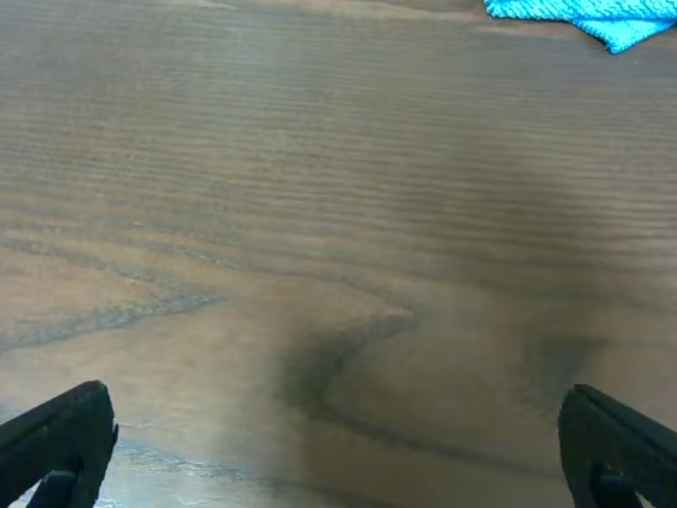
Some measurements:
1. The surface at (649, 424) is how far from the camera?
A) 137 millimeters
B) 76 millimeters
B
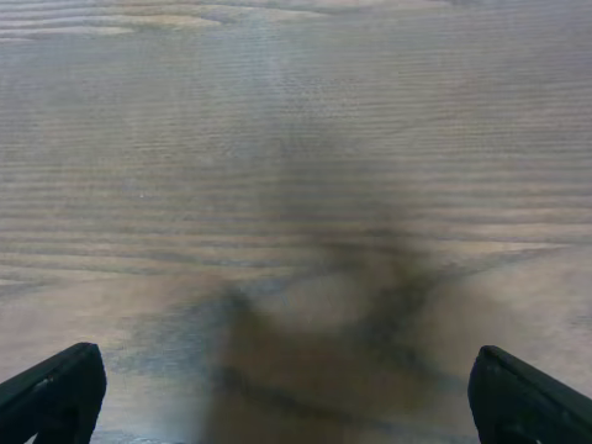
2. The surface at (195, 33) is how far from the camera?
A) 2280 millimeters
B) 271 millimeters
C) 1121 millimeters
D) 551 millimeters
B
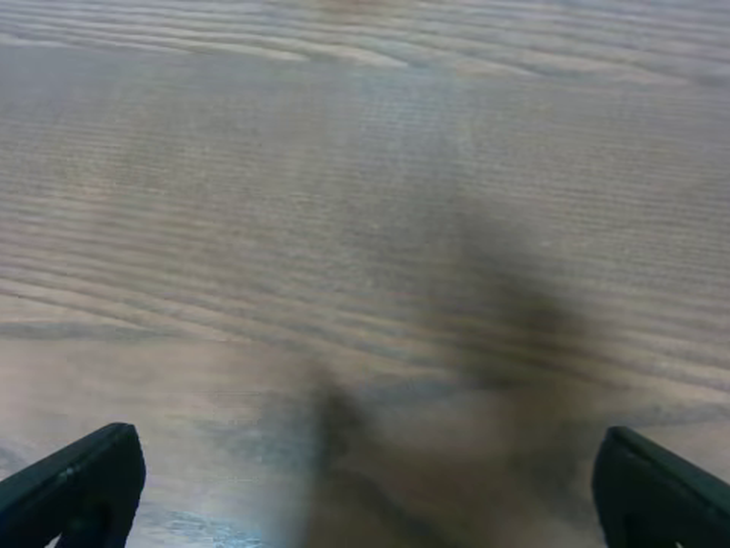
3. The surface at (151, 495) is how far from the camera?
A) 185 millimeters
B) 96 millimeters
A
